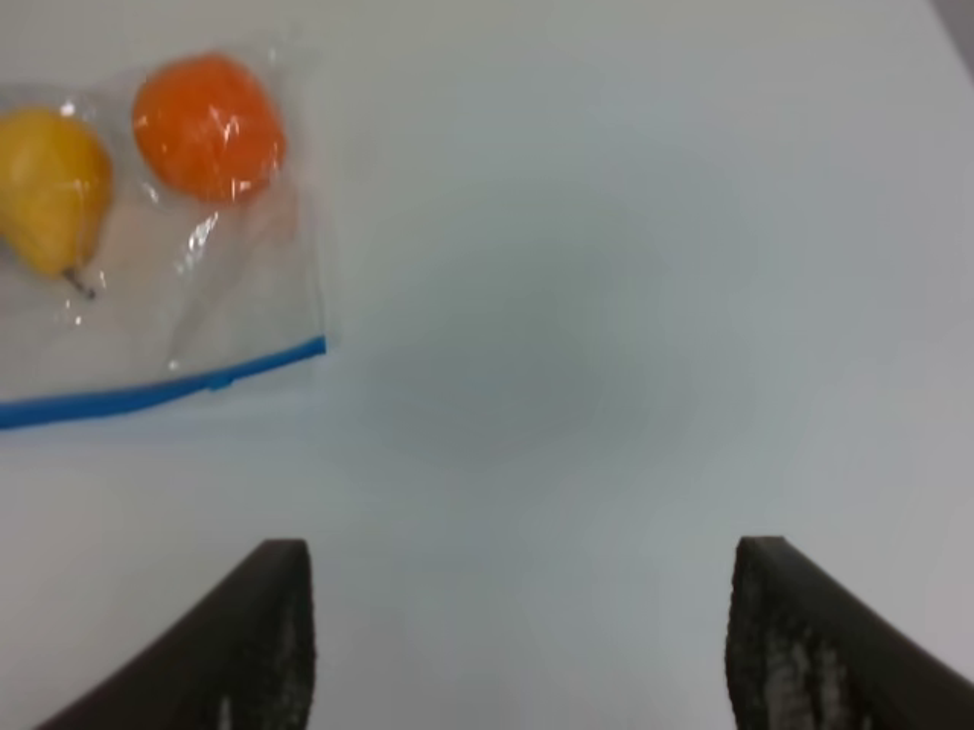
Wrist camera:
How far should the end effector advance along its axis to be level with the bag @ column 169, row 291? Round it.
Answer: roughly 14 inches
left or right of the jaws: the bag @ column 169, row 291
Answer: left
